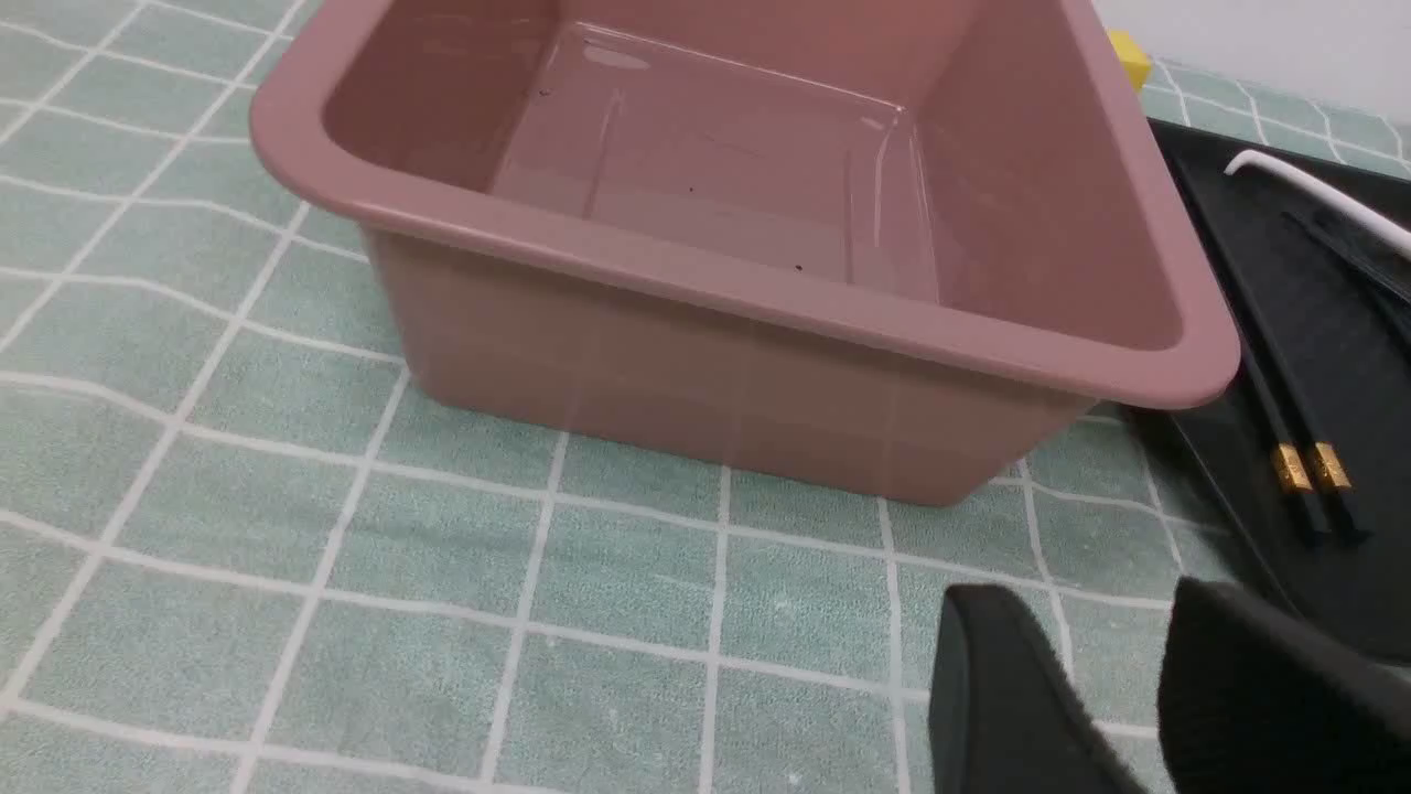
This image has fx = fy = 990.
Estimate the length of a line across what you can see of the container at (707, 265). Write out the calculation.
True span ≈ 20.3 cm
Edges: (369, 252), (1203, 252)
Apparent span = 1203 − 369 = 834 px
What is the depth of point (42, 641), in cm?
20.6
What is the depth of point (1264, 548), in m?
0.296
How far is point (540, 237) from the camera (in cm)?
19.6
